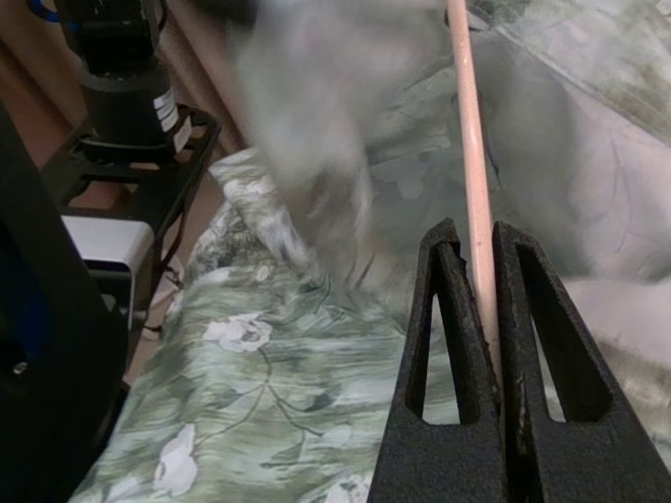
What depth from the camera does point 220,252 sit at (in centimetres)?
48.9

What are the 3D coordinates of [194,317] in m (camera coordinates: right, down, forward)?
(-0.096, 0.046, 0.432)

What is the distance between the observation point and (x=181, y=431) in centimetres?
35.4

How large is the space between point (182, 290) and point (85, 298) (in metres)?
0.068

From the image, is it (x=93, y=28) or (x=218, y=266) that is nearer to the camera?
(x=218, y=266)

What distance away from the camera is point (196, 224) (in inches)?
26.48

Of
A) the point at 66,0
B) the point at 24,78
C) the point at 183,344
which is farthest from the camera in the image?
the point at 24,78

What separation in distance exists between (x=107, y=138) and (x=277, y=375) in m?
0.432

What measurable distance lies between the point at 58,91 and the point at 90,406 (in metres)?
1.436

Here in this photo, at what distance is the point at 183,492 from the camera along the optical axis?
319 mm

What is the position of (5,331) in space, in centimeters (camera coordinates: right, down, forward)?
(-23.3, 5.8, 46.5)

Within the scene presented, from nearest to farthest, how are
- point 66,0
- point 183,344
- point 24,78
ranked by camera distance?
point 183,344
point 66,0
point 24,78

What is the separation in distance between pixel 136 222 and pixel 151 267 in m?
0.045

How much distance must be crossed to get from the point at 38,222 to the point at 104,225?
17.0 centimetres

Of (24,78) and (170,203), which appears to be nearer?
(170,203)

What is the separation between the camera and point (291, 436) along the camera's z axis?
33.0 cm

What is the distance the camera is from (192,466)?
0.328 m

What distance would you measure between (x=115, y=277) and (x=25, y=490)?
0.629 feet

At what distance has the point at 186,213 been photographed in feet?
2.173

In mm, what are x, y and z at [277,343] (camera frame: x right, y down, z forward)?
(-35, 58, 385)

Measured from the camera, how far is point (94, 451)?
1.595ft

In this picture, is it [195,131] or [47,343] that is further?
[195,131]

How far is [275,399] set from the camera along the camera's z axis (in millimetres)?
352
